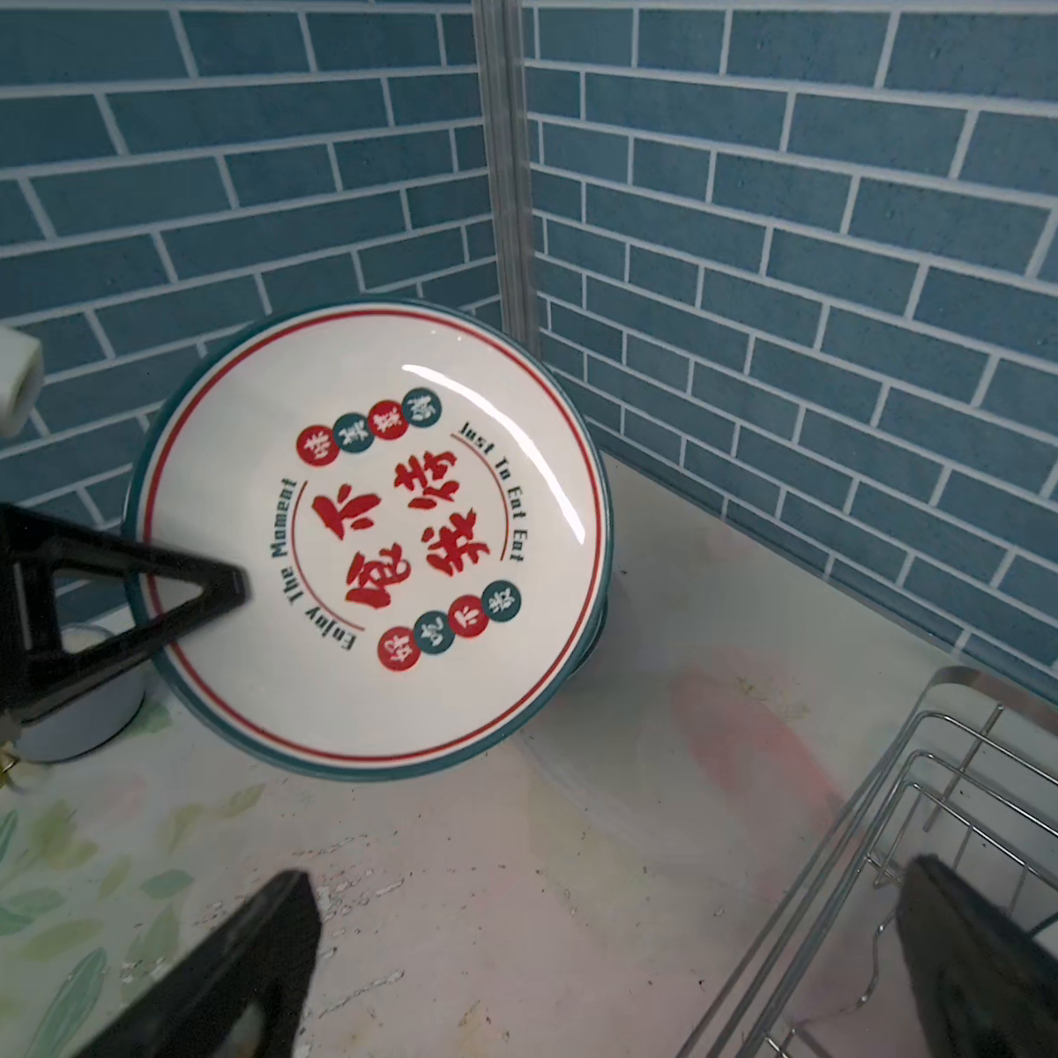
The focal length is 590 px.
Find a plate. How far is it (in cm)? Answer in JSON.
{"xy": [369, 457], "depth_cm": 26.1}
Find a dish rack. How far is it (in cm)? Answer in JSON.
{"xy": [775, 1004], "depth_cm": 31.7}
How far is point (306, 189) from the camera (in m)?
0.528
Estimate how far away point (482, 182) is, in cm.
64.0
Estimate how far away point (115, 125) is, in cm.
42.4
